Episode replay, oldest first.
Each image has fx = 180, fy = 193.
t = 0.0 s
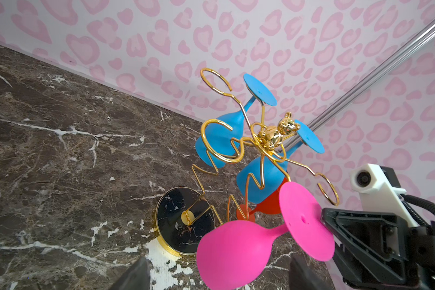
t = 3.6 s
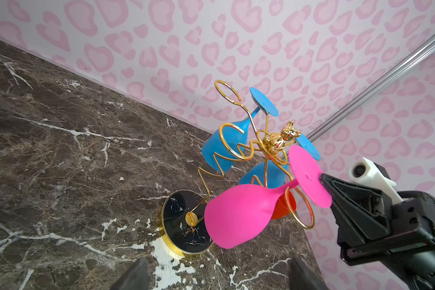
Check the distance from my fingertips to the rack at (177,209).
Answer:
The fingertips are 37.3cm from the rack at (177,209).
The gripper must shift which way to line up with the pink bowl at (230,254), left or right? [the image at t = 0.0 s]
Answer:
Easy: right.
